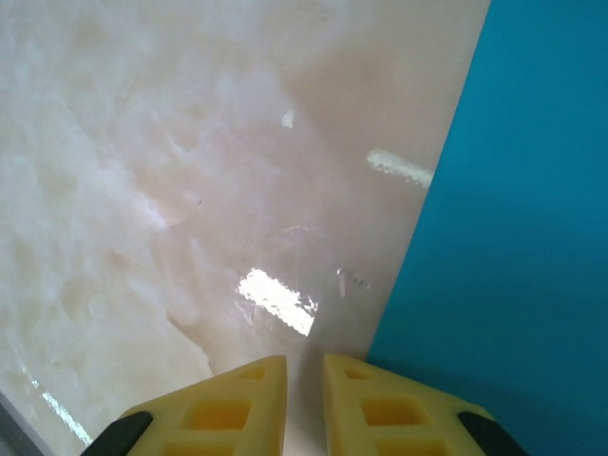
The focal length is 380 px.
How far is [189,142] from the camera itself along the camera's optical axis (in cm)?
10.9

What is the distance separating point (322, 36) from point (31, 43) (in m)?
0.12

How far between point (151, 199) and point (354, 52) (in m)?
0.07

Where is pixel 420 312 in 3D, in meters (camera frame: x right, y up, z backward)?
(0.026, -0.018, -0.084)

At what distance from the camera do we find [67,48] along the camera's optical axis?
0.427 ft

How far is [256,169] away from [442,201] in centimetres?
4.8

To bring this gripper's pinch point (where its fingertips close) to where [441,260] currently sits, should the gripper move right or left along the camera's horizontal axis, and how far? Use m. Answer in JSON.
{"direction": "right", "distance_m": 0.029}

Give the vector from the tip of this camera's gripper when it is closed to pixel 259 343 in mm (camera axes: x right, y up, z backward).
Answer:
(-13, 5, -10)

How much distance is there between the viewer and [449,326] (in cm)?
8.1

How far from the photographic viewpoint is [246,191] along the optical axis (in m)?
0.10

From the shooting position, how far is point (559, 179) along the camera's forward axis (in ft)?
0.23

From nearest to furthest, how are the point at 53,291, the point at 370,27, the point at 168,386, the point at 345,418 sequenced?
the point at 345,418 → the point at 370,27 → the point at 168,386 → the point at 53,291

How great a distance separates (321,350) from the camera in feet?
0.31

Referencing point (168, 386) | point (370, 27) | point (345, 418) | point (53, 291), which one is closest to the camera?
point (345, 418)

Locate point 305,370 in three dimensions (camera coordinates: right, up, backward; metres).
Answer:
(0.000, -0.036, -0.097)

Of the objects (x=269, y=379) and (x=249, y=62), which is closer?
(x=269, y=379)

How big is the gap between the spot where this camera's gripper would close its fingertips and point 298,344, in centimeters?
0.8

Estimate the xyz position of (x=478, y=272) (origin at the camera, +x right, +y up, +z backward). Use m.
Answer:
(0.037, -0.008, -0.078)

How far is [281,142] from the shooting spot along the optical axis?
0.316ft

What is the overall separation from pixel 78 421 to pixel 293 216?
12.0cm

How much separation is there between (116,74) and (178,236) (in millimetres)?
58

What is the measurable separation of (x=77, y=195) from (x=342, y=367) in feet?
0.36

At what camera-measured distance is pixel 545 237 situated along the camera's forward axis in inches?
2.86

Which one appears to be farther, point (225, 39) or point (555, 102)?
point (225, 39)

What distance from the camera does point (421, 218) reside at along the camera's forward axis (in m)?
0.08

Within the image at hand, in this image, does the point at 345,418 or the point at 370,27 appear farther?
the point at 370,27

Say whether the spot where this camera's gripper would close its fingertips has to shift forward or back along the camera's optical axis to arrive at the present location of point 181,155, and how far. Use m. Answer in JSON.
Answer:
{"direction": "forward", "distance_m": 0.017}
